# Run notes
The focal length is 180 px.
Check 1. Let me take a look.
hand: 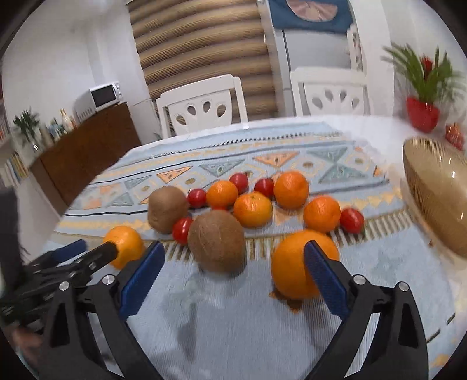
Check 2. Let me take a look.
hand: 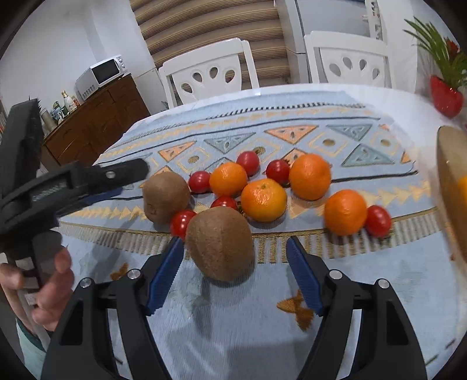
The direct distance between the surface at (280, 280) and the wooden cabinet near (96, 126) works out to 1538mm.
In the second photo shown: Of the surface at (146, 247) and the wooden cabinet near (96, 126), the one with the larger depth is the wooden cabinet near (96, 126).
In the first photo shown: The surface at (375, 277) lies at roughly 118mm from the camera.
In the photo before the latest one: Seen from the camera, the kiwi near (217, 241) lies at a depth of 150mm.
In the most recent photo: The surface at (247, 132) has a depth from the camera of 277mm.
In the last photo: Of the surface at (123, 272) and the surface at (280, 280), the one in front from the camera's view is the surface at (280, 280).
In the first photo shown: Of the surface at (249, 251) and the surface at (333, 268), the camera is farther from the surface at (249, 251).
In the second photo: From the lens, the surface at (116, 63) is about 1106mm away.
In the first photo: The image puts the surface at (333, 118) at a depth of 477mm.
